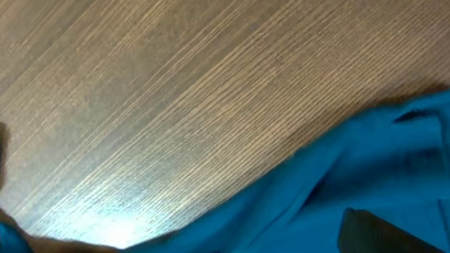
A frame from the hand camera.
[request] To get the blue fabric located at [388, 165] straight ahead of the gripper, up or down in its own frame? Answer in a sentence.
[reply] Shift down.
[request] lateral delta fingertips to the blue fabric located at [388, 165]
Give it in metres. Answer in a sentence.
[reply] It comes to 0.127 m right.
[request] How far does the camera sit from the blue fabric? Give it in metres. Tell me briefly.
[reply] About 0.212 m from the camera.
